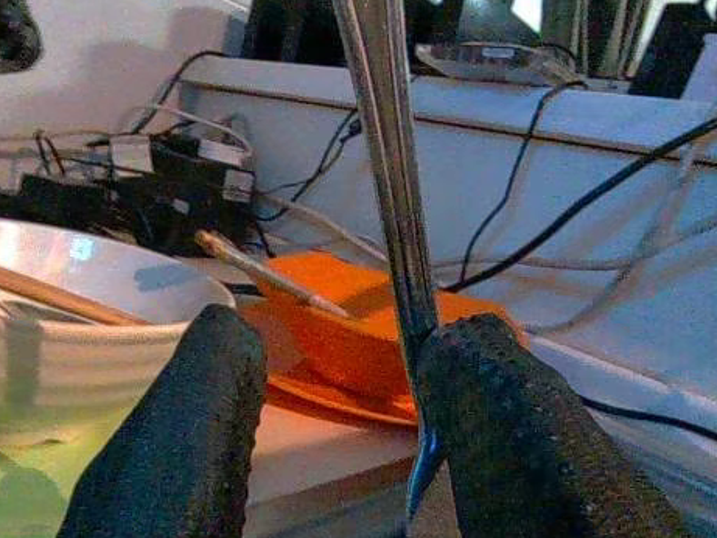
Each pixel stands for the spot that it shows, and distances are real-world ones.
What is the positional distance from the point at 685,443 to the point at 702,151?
20.0cm

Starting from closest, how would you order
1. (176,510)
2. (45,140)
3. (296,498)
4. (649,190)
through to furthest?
(176,510), (296,498), (649,190), (45,140)

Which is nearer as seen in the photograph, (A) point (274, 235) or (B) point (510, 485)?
(B) point (510, 485)

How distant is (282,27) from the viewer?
82.9 cm

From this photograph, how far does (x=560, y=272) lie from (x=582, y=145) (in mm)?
100

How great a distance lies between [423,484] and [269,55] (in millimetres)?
799

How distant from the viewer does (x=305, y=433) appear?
0.324 metres

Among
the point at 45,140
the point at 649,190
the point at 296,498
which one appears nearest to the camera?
the point at 296,498

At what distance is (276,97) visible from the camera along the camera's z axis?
2.438 feet

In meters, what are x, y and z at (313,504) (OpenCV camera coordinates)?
(-0.019, 0.099, 0.260)

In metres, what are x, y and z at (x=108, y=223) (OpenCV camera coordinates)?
(-0.239, -0.044, 0.580)

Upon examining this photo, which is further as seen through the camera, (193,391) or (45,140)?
(45,140)

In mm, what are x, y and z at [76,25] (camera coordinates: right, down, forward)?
(-338, -292, 731)

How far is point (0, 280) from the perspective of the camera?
0.795 feet

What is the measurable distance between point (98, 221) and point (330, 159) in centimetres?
25.2

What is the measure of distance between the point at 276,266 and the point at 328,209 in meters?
0.240

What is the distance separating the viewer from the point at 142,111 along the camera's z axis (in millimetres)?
818

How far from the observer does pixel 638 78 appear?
0.542 meters

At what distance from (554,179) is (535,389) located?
0.461 metres

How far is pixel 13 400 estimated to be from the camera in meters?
0.190

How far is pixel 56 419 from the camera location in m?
0.204

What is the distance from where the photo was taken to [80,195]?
0.519 meters
